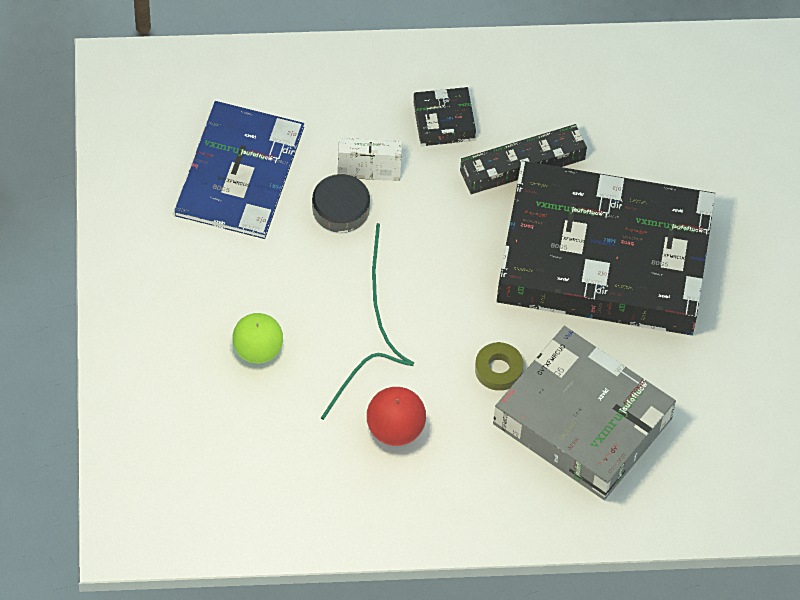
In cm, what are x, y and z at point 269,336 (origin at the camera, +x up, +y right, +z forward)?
(-5.2, -18.5, 453.3)

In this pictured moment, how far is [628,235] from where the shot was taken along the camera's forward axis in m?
4.641

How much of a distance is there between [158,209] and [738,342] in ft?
2.855

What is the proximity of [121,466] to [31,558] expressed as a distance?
850mm

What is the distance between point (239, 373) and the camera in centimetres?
457.1

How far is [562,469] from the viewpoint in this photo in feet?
14.771

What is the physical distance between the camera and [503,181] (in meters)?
4.736

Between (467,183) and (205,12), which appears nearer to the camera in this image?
(467,183)

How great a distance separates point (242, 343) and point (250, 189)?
0.287 metres

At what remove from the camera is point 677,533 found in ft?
14.653

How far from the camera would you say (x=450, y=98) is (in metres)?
4.782

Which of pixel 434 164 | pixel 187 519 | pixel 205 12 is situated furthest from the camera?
pixel 205 12

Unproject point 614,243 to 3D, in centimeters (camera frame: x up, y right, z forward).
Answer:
(8.2, 31.1, 463.3)

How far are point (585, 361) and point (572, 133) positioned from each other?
399mm

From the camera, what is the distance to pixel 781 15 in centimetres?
588.9

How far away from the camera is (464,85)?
190.23 inches

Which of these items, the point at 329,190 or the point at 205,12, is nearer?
the point at 329,190
